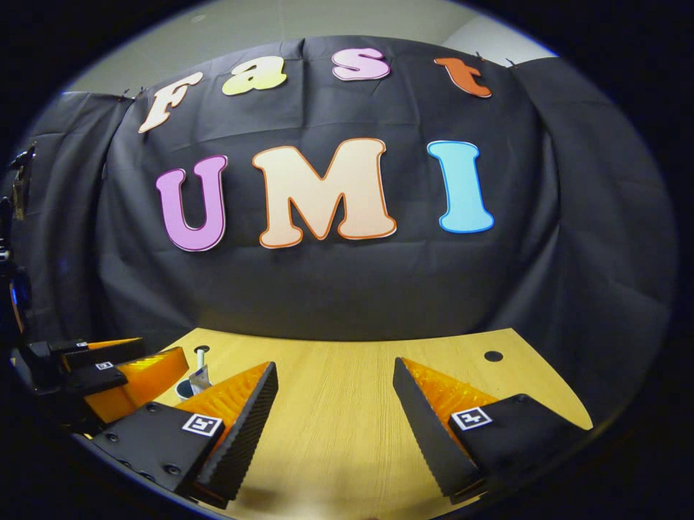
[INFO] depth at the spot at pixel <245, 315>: 66.5 cm
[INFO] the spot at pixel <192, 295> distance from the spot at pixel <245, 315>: 23.3 cm
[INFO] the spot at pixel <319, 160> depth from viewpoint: 54.4 cm
